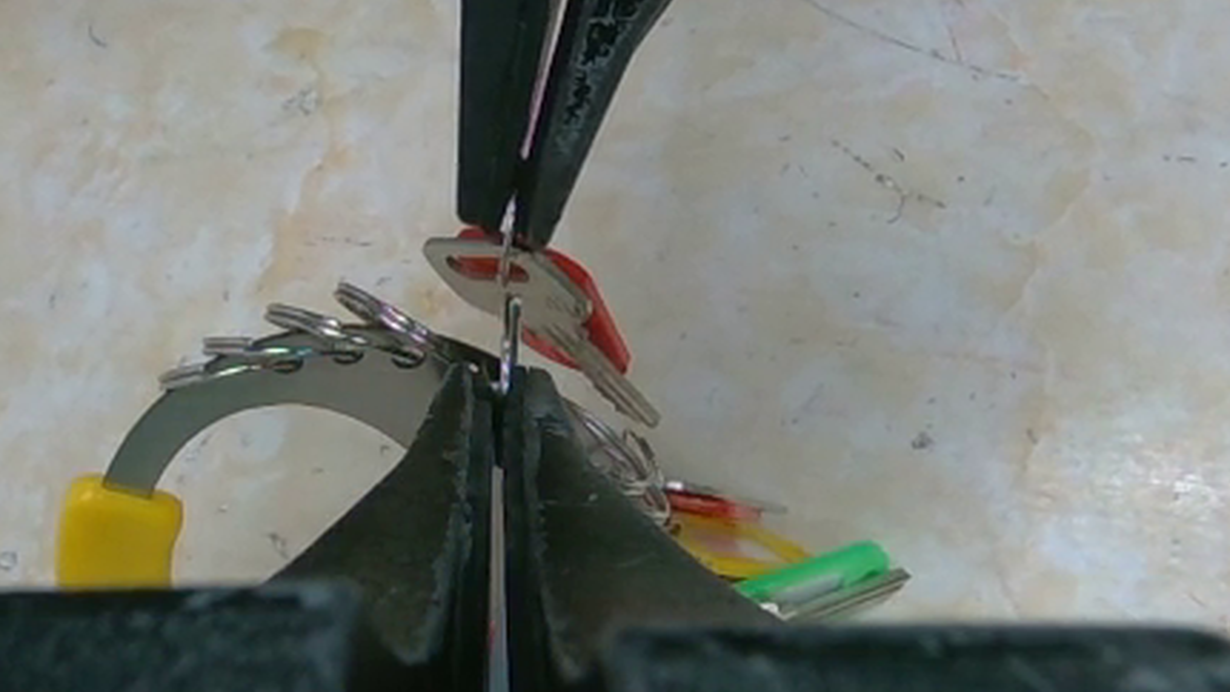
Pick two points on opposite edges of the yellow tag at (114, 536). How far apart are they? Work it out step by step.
True span: about 1.7 cm
Edges: (58, 526), (174, 548)
Apparent span = sqrt((174 - 58)^2 + (548 - 526)^2) = 118 px
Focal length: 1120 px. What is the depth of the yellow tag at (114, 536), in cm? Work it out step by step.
Distance from the camera = focal length * true span / apparent span = 1120 * 1.7 / 118 = 16.1 cm
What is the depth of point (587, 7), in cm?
11.8
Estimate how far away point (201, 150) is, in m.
0.347
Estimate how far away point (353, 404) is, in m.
0.154
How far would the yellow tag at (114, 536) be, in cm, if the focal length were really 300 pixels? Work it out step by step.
Distance from the camera = focal length * true span / apparent span = 300 * 1.7 / 118 = 4.3 cm
